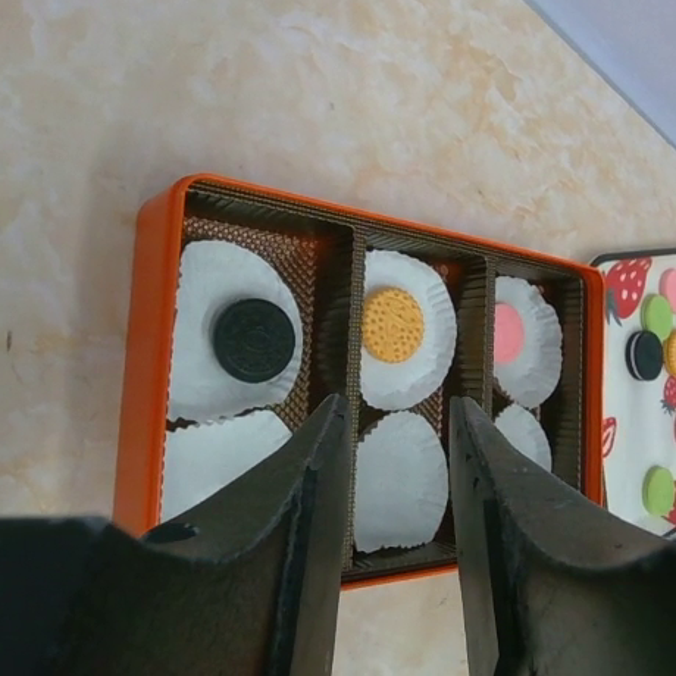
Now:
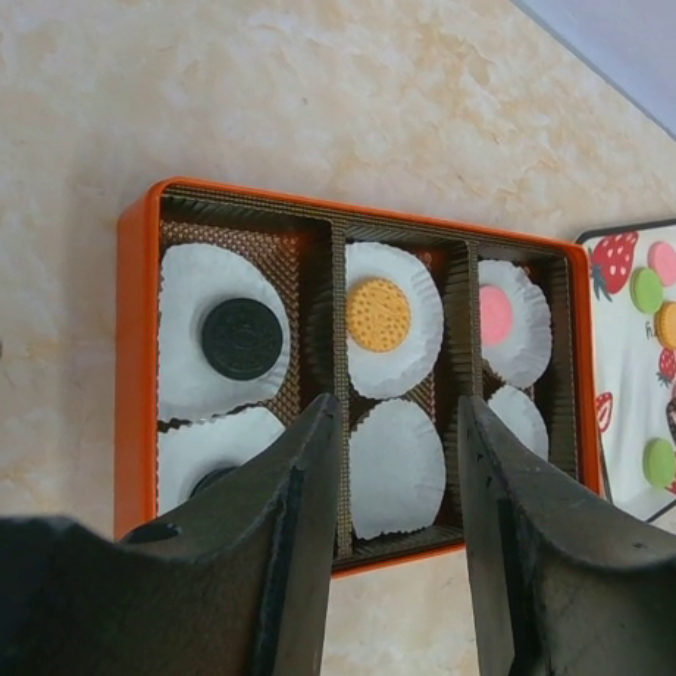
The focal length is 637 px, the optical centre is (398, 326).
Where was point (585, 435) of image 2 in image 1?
[589, 459]
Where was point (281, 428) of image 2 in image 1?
[288, 433]
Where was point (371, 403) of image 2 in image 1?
[379, 414]
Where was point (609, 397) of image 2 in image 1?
[613, 422]
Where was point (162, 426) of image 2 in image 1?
[170, 425]
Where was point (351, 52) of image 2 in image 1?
[381, 59]
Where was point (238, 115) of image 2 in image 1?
[264, 115]
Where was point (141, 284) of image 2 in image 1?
[159, 283]
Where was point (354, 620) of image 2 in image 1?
[347, 636]
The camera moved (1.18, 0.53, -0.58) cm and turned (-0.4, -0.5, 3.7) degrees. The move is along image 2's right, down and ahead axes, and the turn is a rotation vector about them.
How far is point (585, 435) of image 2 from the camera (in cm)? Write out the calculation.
Same point in image 1: (589, 459)
Lens distortion: small
With the camera's turn undone = (589, 459) rotated by (0.4, 0.5, -3.7) degrees = (603, 442)
Disparity in x = 603 - 585 = 18 px
Pixels from centre = 603 - 398 = 205 px
Depth = (focal length × move right - pixels from centre × move ahead) / disparity = (637 × 1.18 - 205 × (-0.58)) / 18 = (751.66 - (-118.9)) / 18 = 870.56 / 18 = 48.4 cm
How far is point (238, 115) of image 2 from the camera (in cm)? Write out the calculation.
Same point in image 1: (264, 115)
Lens distortion: small
With the camera's turn undone = (264, 115) rotated by (0.4, 0.5, -3.7) degrees = (256, 119)
Disparity in x = 256 - 238 = 18 px
Pixels from centre = 256 - 398 = -142 px
Depth = (focal length × move right - pixels from centre × move ahead) / disparity = (637 × 1.18 - (-142) × (-0.58)) / 18 = (751.66 - 82.36) / 18 = 669.3 / 18 = 37.2 cm
